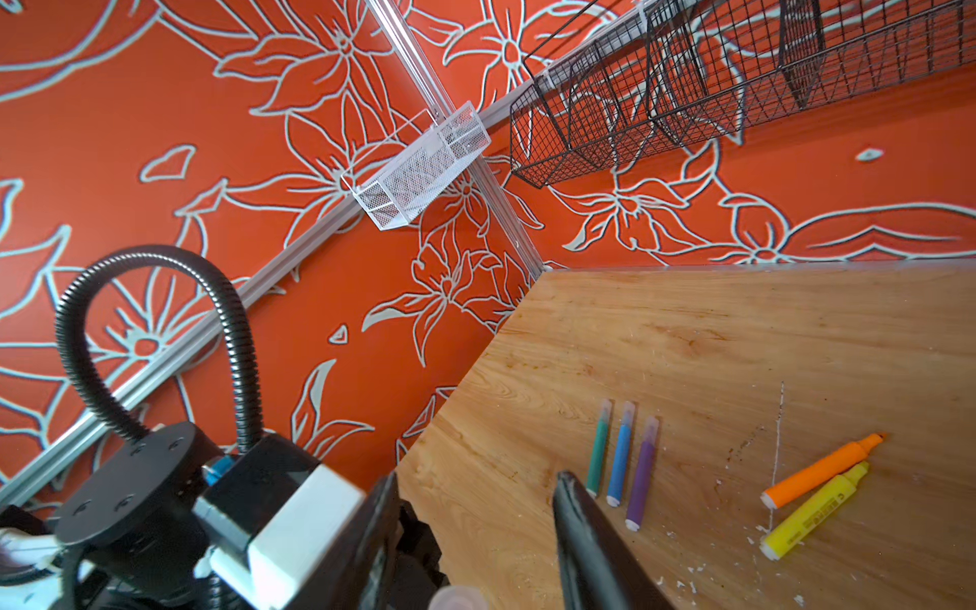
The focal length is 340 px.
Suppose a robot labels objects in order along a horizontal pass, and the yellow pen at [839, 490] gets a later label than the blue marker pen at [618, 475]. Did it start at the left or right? Left.
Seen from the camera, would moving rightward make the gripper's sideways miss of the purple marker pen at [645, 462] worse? No.
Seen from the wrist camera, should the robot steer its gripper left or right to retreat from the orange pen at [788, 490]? Left.
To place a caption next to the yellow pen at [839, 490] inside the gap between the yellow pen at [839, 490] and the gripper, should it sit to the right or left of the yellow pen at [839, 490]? Left.
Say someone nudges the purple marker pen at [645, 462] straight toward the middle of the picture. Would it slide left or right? Left.
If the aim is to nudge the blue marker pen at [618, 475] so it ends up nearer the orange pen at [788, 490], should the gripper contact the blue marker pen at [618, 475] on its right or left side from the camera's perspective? Left.
